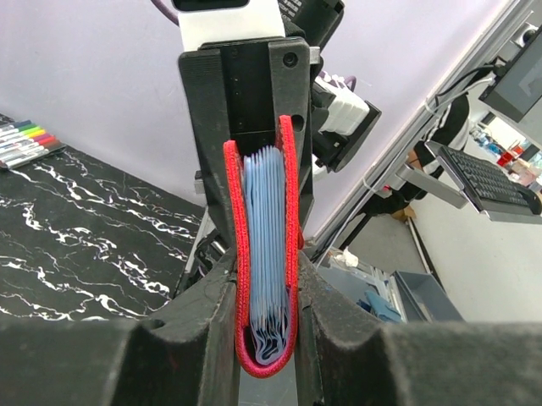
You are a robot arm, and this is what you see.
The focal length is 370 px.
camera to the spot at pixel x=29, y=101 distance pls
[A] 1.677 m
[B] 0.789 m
B
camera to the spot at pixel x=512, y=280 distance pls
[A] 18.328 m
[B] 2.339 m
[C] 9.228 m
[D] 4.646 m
B
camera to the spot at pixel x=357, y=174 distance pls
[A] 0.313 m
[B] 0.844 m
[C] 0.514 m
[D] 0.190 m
B
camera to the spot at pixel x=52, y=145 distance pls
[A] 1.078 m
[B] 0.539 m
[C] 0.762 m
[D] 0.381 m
C
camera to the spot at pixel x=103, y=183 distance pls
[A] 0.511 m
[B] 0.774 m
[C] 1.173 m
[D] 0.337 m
B
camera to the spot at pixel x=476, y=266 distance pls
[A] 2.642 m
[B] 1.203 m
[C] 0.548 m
A
